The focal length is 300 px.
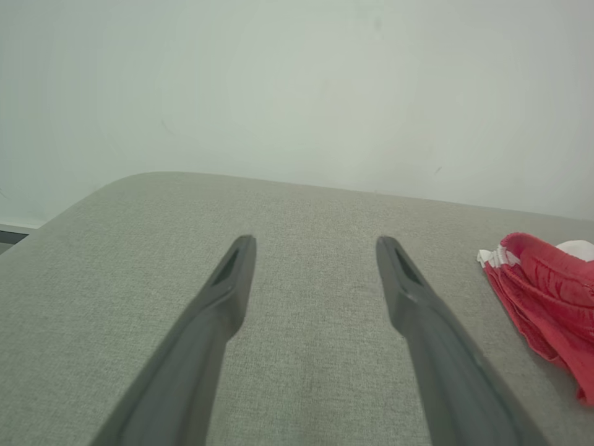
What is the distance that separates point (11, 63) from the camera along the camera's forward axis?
610mm

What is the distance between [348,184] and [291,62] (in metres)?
0.27

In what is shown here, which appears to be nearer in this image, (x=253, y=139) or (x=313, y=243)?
(x=313, y=243)

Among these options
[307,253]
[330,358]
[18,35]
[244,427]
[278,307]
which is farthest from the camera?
[18,35]

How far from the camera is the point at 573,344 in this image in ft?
0.70

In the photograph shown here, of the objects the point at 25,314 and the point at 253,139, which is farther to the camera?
the point at 253,139

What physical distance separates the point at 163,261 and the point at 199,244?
0.04 meters

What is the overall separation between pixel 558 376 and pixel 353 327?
0.519ft

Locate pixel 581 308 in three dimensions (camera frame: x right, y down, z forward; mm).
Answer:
(216, 65, 212)

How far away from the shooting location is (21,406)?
17.4 centimetres

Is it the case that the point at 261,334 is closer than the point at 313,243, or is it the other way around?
the point at 261,334

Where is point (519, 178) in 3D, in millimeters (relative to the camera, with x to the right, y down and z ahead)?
(482, -98, 633)

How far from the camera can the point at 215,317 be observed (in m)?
0.08

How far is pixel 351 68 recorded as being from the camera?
0.57m

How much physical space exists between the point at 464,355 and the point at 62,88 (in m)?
0.83

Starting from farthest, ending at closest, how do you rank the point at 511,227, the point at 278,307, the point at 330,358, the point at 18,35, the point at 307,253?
the point at 18,35
the point at 511,227
the point at 307,253
the point at 278,307
the point at 330,358

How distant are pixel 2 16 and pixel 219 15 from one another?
1.430 feet

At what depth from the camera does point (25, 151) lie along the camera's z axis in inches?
27.34

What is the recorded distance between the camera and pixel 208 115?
626 mm

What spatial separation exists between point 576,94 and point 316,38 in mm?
513

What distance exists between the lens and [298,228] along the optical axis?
34.9 cm

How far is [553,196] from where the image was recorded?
646 mm

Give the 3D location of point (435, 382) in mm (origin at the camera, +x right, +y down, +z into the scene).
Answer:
(32, 37, 66)
